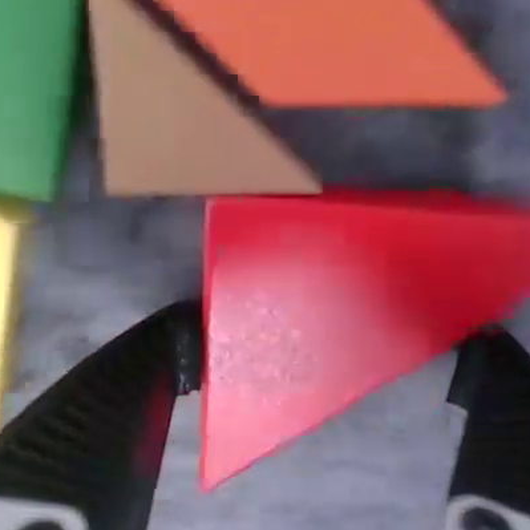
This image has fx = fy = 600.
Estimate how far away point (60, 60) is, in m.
0.092
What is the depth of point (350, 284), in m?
0.110
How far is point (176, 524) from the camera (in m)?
0.161
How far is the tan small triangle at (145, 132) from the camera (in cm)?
10.1
